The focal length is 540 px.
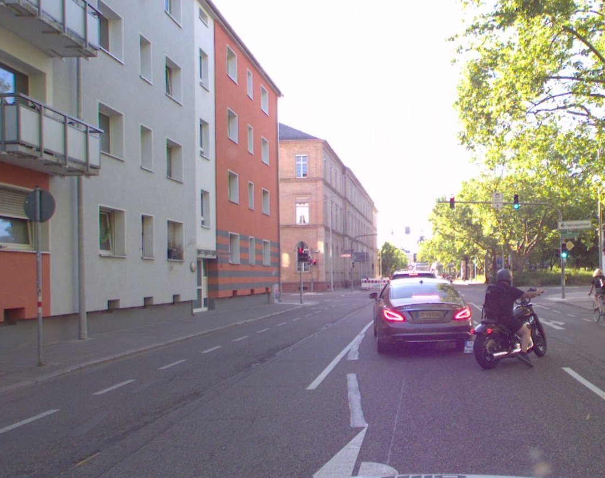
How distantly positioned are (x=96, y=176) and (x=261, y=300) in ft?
54.4

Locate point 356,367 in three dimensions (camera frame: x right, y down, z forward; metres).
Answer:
(0.92, 2.08, 8.68)

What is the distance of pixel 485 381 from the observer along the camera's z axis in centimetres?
707

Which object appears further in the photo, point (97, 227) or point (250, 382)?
point (97, 227)

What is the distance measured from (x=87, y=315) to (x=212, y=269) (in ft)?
28.4

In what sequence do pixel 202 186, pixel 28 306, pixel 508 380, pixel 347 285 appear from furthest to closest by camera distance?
pixel 347 285 > pixel 202 186 > pixel 28 306 > pixel 508 380

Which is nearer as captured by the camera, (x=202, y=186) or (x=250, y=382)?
(x=250, y=382)

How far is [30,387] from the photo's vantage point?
920 cm

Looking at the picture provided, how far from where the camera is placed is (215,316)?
2132cm

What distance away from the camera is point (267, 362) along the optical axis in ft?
33.2

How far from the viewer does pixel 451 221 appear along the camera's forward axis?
243 ft

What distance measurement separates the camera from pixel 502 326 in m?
8.31

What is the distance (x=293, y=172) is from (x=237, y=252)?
25.2 metres

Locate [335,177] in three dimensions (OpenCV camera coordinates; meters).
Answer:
(3.91, -6.22, 56.58)

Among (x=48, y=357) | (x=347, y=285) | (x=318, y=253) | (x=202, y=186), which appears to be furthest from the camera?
(x=347, y=285)

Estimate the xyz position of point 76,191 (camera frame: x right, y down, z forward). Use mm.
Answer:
(-5318, -1101, 14869)

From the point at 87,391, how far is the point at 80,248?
675 centimetres

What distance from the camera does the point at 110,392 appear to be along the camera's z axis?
8356 mm

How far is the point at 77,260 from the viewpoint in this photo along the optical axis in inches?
578

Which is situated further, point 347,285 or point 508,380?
point 347,285

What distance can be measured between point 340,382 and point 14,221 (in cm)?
930

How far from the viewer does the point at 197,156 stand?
2215 cm

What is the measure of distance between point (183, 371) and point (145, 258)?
874cm
